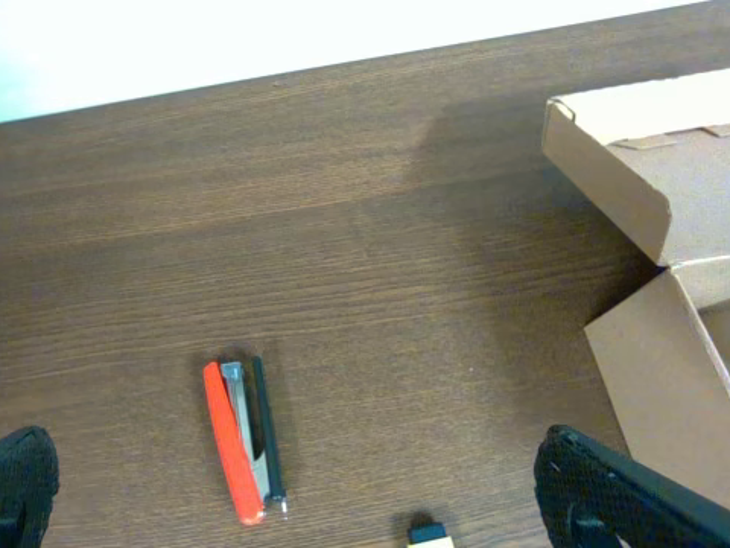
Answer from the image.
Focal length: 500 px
Which side of the image, right or left, is nearer to the box at pixel (669, 145)?
(a) left (b) right
b
For someone standing behind the camera and looking the same way, is the box at pixel (669, 145) to their right or left?
(a) left (b) right
b
